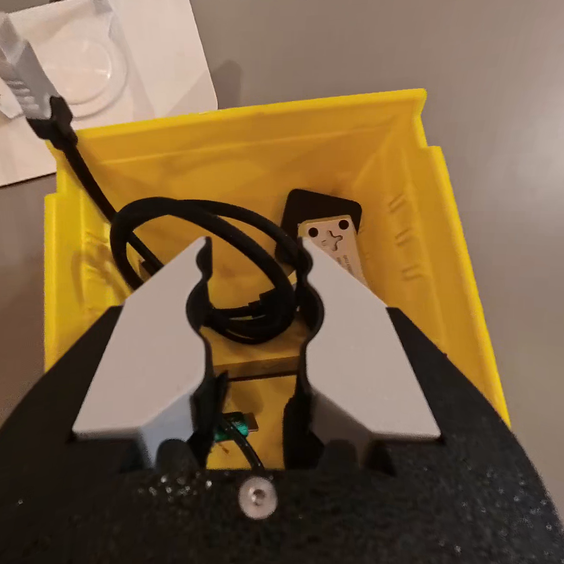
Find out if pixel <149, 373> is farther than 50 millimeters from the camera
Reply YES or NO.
YES
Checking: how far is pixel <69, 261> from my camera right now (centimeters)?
16.8 centimeters
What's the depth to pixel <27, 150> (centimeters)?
26.0 centimeters
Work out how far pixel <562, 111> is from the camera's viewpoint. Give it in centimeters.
30.5 centimeters
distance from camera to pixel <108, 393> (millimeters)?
67 millimeters
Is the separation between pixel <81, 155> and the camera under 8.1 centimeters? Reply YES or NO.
NO
